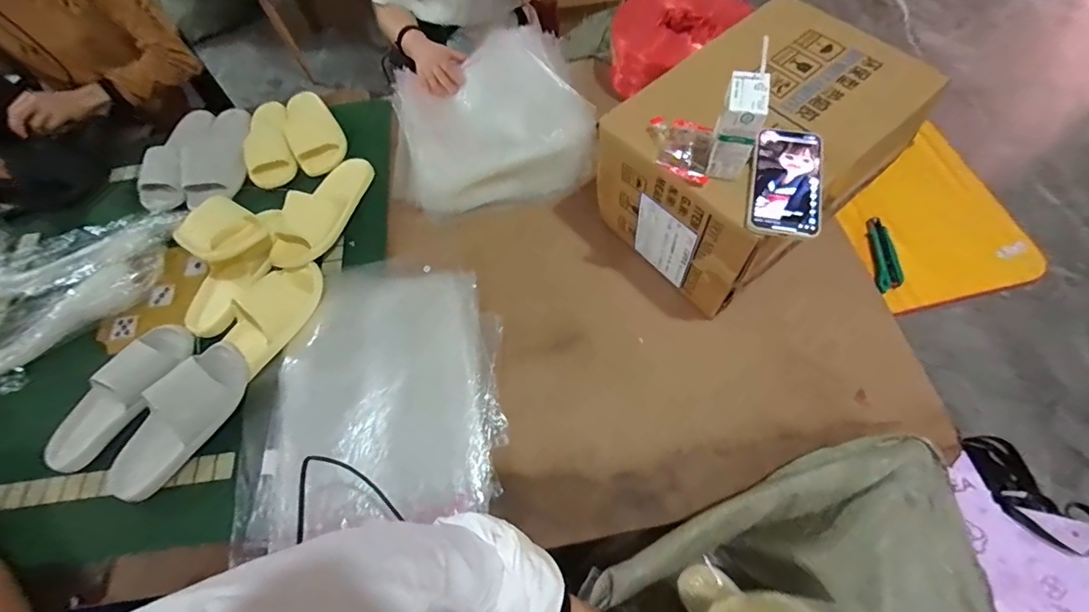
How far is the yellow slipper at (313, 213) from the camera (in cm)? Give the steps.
Edge pixels: (353, 158), (276, 267)
Actual size across the line of sight ~ 25.4 cm
Apparent size = sqrt((353 - 276)**2 + (267 - 158)**2) = 133 px
Focal length ~ 460 px
Distance from the camera = focal length * actual size / apparent size = 460 * 25.4 / 133 = 87.8 cm
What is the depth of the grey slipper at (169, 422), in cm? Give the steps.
Edge pixels: (240, 352), (106, 490)
Actual size across the line of sight ~ 29.3 cm
Apparent size = sqrt((240 - 106)**2 + (490 - 352)**2) = 192 px
Distance from the camera = focal length * actual size / apparent size = 460 * 29.3 / 192 = 70.2 cm
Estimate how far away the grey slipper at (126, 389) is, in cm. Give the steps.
Edge pixels: (46, 465), (184, 327)
Actual size across the line of sight ~ 32.1 cm
Apparent size = sqrt((184 - 46)**2 + (465 - 327)**2) = 195 px
Distance from the camera = focal length * actual size / apparent size = 460 * 32.1 / 195 = 75.7 cm
